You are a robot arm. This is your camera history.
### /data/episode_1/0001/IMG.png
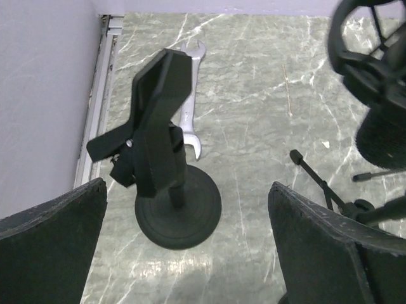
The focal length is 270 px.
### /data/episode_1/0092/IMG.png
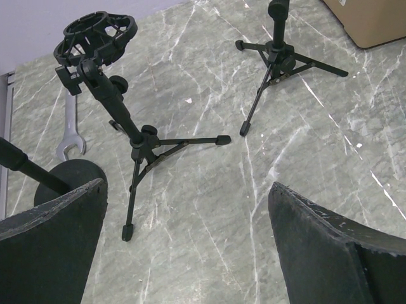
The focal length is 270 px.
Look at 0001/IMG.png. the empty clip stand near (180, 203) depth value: 33.1 cm.
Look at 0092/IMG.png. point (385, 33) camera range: 41.1 cm.
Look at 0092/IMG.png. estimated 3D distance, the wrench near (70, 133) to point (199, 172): 23.8 cm.
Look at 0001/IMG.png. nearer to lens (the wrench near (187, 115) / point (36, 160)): Point (36, 160).
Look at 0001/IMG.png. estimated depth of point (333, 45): 11.7 cm.
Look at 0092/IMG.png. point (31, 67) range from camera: 57.6 cm.
